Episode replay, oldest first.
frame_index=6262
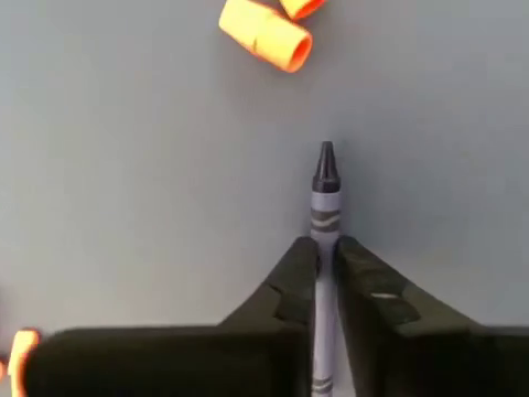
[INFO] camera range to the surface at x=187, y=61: 10.0 centimetres
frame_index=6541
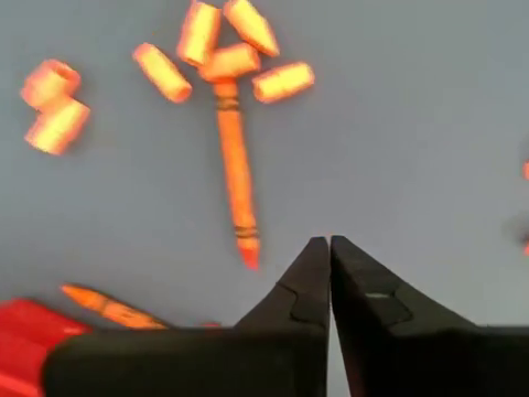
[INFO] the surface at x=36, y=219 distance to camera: 17.7 centimetres
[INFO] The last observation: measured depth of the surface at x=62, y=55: 15.5 centimetres
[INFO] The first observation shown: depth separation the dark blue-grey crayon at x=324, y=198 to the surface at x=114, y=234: 2.5 centimetres
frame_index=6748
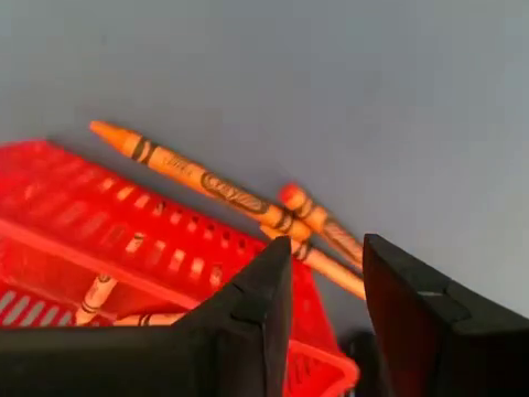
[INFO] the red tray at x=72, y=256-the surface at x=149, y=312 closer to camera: The red tray at x=72, y=256
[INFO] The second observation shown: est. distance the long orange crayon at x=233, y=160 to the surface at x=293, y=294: 10.4 centimetres
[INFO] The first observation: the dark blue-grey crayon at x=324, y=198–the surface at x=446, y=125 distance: 3.7 centimetres
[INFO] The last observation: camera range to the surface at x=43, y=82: 13.1 centimetres
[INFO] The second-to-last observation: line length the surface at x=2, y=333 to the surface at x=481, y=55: 24.3 centimetres
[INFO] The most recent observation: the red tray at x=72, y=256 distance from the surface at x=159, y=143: 5.3 centimetres
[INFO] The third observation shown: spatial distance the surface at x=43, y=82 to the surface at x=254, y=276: 10.8 centimetres
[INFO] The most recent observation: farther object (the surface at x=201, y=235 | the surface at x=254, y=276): The surface at x=201, y=235
